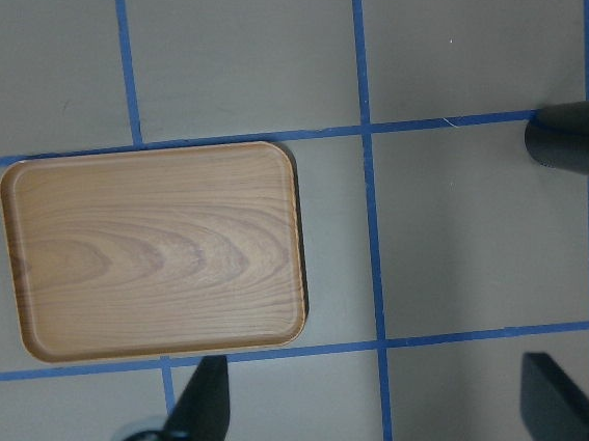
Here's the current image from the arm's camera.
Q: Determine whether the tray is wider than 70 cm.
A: No
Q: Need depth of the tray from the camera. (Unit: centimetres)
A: I'd say 52 cm.
